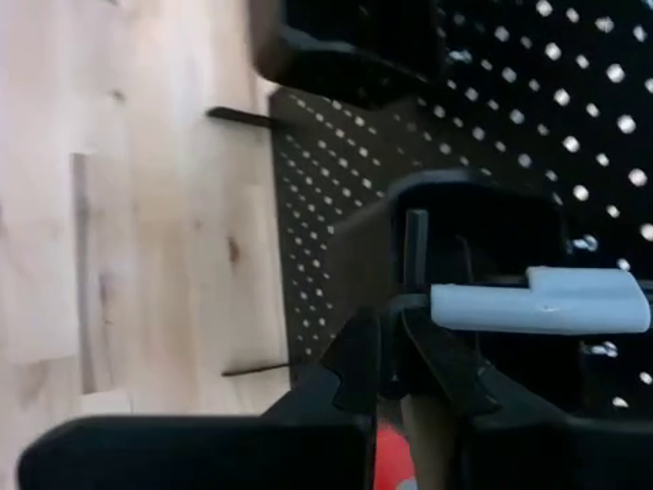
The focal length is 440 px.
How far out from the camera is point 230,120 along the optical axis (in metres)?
0.47

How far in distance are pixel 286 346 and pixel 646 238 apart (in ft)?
1.12

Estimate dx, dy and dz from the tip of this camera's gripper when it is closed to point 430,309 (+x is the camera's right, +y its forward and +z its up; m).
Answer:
(0.011, 0.003, 0.003)

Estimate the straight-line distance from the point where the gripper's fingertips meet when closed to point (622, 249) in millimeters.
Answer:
165

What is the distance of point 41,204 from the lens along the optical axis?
1.163 feet

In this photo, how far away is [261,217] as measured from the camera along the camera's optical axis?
47.2cm

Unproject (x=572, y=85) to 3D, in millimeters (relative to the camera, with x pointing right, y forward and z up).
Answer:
(131, 228, 85)

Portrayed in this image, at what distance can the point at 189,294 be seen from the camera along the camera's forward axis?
41.1 cm

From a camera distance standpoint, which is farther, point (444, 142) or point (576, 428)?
point (444, 142)

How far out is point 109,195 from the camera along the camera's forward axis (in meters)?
0.39

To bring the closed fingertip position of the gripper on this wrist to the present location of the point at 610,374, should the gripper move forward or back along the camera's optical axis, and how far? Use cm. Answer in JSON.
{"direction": "forward", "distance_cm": 10.3}

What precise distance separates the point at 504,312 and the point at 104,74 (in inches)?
16.41

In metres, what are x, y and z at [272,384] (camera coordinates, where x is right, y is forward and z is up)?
(-0.053, 0.439, -0.139)

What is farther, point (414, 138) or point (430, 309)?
point (414, 138)

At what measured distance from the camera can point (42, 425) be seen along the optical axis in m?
0.33

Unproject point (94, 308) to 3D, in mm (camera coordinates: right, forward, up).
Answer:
(-188, 363, -51)

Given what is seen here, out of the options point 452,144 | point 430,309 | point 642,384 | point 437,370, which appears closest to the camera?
point 437,370

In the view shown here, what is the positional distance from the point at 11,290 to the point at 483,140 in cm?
35.1

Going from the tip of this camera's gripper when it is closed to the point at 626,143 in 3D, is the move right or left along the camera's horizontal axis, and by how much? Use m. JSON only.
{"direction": "right", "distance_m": 0.131}

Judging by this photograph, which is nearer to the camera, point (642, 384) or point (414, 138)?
point (642, 384)

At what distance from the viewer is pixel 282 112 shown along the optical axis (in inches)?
18.11

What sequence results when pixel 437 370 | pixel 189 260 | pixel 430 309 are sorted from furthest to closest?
pixel 189 260, pixel 430 309, pixel 437 370

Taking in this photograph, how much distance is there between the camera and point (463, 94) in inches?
11.12

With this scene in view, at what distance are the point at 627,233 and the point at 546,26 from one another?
0.12 m

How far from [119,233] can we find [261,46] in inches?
8.93

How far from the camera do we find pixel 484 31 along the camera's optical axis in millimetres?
270

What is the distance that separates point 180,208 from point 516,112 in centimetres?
30.4
